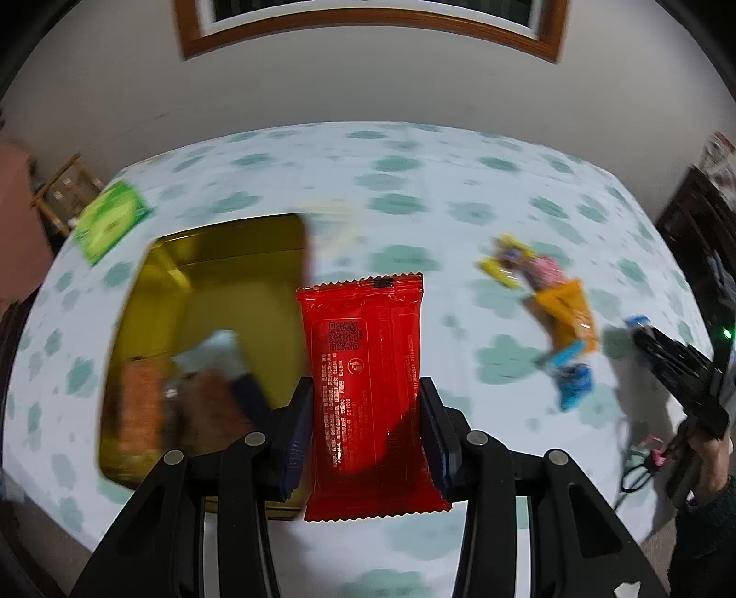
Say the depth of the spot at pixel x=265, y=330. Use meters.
The camera is 0.235 m from the spot at pixel x=265, y=330.
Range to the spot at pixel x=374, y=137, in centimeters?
About 42.2 cm.
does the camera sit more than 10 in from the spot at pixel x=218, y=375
Nope.
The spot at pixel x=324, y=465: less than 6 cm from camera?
Nope.
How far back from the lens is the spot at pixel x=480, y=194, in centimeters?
I'd estimate 34.0 cm.
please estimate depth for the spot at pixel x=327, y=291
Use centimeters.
Looks like 12.5 cm.
